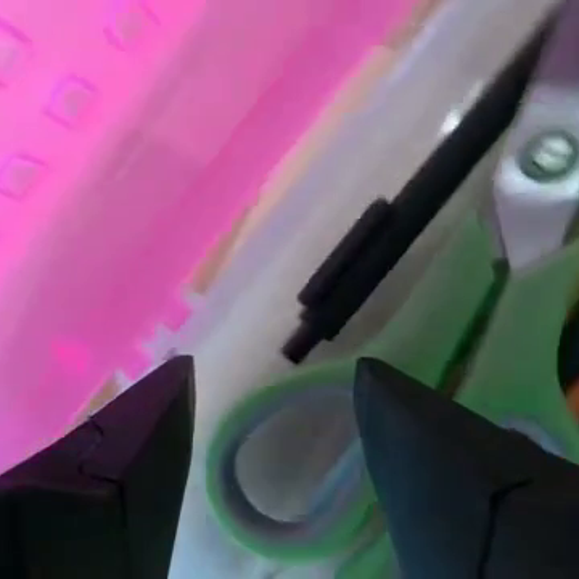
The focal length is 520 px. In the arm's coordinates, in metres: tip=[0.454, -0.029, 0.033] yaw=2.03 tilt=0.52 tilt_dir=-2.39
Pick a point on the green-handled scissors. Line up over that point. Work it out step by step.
Green-handled scissors: pixel (476, 288)
Spot straight below the gripper: (292, 381)
Gap right in the picture ~ 0.042 m
Gap up in the picture ~ 0.020 m
Picture right, in the arm's axes = (cos(yaw), sin(yaw)) = (cos(2.03), sin(2.03)) = (-0.443, 0.896)
Picture up, in the arm's axes = (-sin(yaw), cos(yaw)) = (-0.896, -0.443)
Move = gap right * picture right + gap up * picture up = 0.042 * (-0.443, 0.896) + 0.020 * (-0.896, -0.443) = (-0.037, 0.029) m
Goal = tip + move = (0.454, -0.029) + (-0.037, 0.029) = (0.417, 0.000) m
Distance to move = sqrt((-0.037)**2 + 0.029**2) = 0.047 m
Lined up before the move (within 0.02 m)? 0.047 >= 0.02, so no
